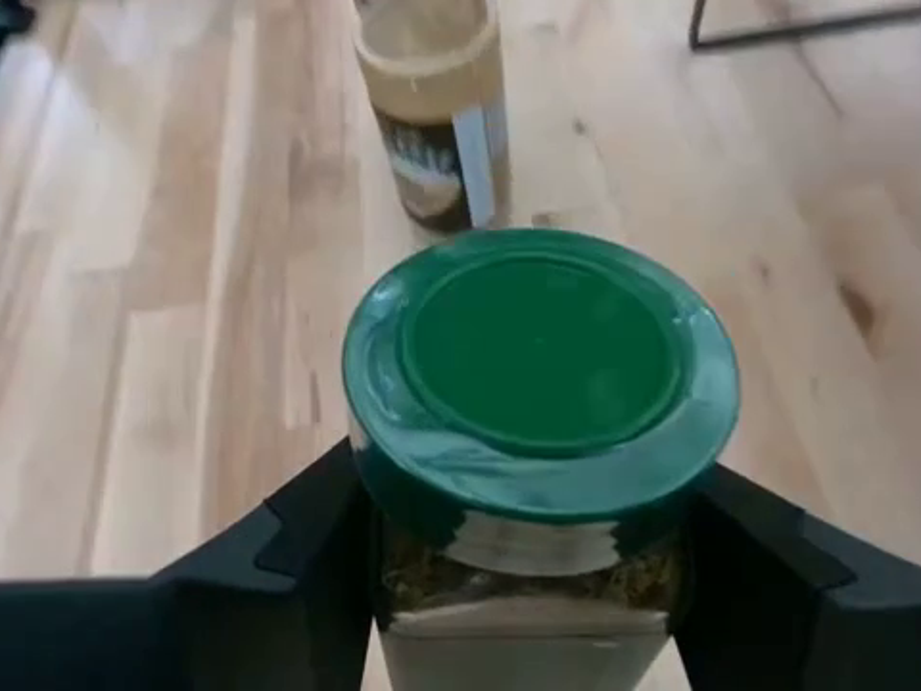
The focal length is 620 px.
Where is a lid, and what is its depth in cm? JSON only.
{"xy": [542, 361], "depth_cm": 7.0}
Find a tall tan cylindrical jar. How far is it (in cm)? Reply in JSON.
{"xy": [426, 39], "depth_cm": 24.6}
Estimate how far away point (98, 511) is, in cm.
28.3
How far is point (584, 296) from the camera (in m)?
0.076
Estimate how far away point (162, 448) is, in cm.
29.4
